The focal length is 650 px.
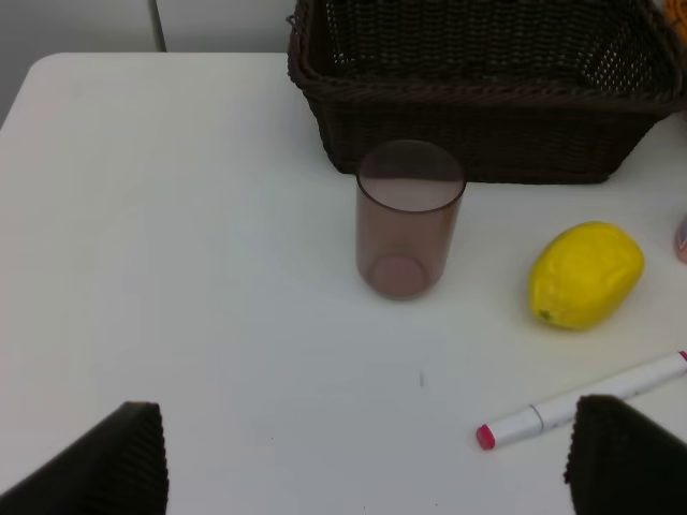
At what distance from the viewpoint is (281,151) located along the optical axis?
1.827ft

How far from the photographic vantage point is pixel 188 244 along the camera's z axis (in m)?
0.487

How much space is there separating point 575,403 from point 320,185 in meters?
0.257

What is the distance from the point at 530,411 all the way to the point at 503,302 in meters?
0.090

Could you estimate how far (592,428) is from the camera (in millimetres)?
113

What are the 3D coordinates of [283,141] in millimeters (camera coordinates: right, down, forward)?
(-57, -105, 565)

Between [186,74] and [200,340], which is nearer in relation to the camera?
[200,340]

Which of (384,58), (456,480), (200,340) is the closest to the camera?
(456,480)

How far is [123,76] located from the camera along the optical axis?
0.619 m

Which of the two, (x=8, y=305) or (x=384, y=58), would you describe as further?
(x=384, y=58)

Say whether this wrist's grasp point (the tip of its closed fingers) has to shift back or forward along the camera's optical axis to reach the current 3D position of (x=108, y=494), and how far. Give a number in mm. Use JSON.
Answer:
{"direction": "back", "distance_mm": 26}

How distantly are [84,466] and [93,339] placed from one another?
361 millimetres

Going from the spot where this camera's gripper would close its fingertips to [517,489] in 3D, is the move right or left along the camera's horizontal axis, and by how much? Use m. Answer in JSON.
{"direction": "right", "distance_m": 0.092}

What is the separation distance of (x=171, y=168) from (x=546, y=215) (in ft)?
1.004

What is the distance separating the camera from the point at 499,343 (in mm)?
435

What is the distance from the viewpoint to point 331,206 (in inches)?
20.29

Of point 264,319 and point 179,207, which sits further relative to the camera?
point 179,207

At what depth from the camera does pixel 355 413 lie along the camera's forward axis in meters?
0.399

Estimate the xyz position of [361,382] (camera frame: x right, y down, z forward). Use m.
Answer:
(0.007, 0.077, 0.413)

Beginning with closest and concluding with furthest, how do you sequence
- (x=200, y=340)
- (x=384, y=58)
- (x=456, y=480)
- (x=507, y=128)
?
(x=456, y=480), (x=200, y=340), (x=507, y=128), (x=384, y=58)

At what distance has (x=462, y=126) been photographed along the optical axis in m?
0.477

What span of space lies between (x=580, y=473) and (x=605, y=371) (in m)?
0.330

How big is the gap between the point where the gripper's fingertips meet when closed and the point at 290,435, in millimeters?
278

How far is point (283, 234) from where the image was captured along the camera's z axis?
495 mm

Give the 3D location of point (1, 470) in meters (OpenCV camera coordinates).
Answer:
(-0.197, 0.118, 0.371)

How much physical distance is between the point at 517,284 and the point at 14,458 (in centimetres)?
34.0

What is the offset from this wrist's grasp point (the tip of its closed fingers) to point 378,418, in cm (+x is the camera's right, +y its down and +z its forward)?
(1.4, 6.6, 27.3)
